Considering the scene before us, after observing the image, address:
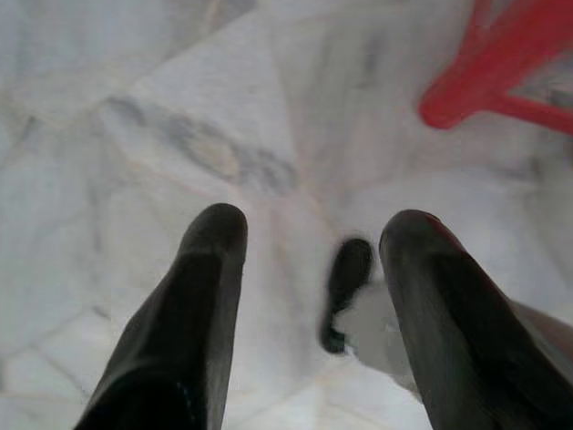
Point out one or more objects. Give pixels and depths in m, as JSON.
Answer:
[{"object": "stool", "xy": [486, 78], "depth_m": 0.466}]

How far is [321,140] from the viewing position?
654mm

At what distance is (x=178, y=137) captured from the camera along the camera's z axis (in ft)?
2.20

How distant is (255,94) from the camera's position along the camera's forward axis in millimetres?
666

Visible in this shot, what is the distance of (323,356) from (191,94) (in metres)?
0.53

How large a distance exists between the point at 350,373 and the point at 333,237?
0.777 feet

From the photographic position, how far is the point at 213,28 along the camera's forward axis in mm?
678

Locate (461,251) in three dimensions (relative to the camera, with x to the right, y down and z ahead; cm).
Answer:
(3.8, 0.8, 7.9)

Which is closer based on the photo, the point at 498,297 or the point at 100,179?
the point at 498,297

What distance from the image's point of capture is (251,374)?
2.121ft

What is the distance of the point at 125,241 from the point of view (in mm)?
670

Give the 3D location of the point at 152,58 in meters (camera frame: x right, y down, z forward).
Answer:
(-0.250, -0.292, 0.686)

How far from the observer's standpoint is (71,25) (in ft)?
2.41

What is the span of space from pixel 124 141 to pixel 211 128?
16.5 cm

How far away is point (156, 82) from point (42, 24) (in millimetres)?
304

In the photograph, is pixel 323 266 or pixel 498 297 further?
pixel 323 266

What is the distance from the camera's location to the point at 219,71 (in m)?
0.67
